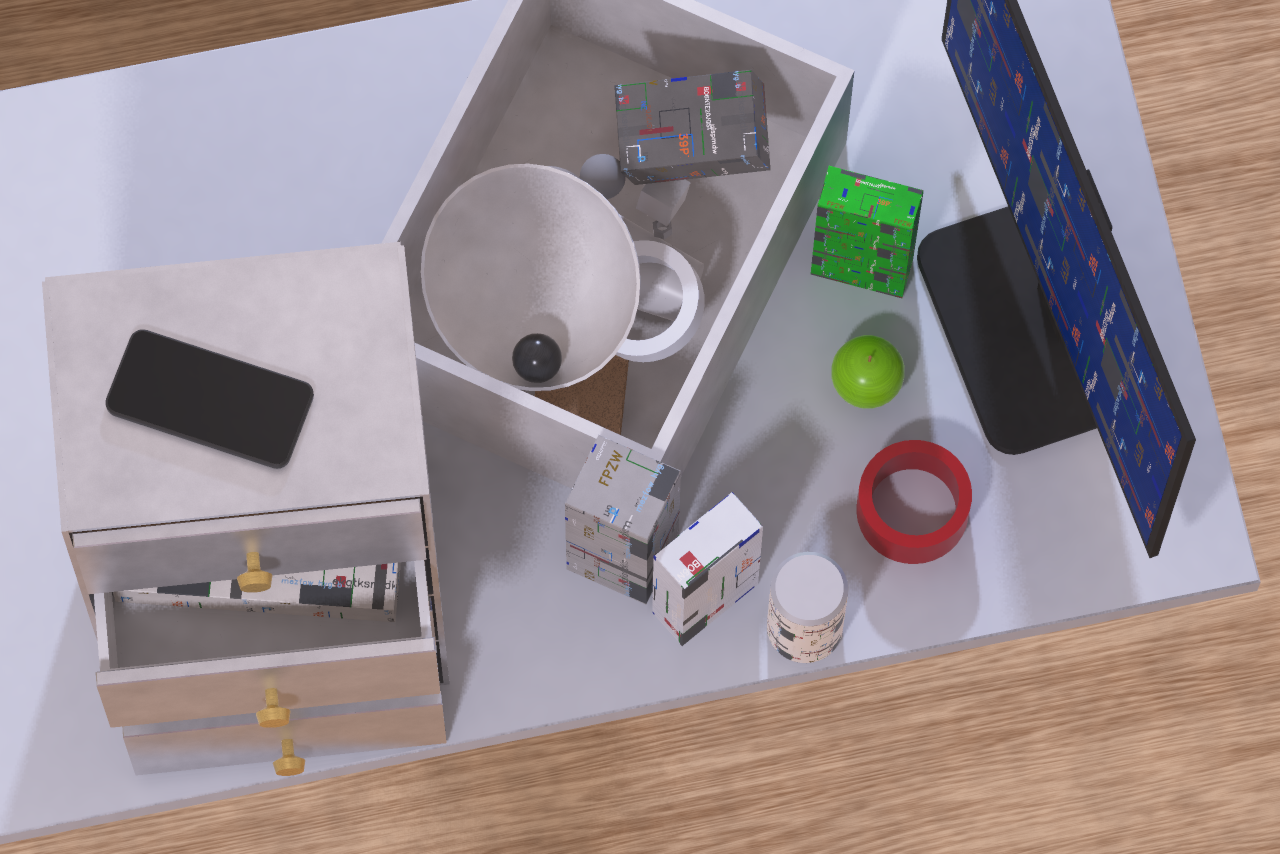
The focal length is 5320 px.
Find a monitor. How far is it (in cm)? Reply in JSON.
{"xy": [1048, 283], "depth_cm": 461.3}
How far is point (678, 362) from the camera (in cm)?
470.7
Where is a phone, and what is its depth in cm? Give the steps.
Position in the image: (209, 398)
Edge pixels: (118, 368), (301, 428)
Apparent size = √((301 - 118)² + (428 - 368)²) = 193 px
Real size ≈ 15.1 cm
Depth = focal length × real size / apparent size = 5320 × 15.1 / 193 = 416.2 cm
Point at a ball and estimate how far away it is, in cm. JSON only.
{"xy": [603, 174], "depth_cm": 460.2}
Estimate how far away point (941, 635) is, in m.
4.631
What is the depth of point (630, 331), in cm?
471.6
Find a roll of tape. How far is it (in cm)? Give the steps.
Position in the image: (929, 463)
Edge pixels: (901, 562), (926, 441)
Apparent size = √((926 - 901)² + (562 - 441)²) = 124 px
Real size ≈ 10.8 cm
Depth = focal length × real size / apparent size = 5320 × 10.8 / 124 = 463.4 cm
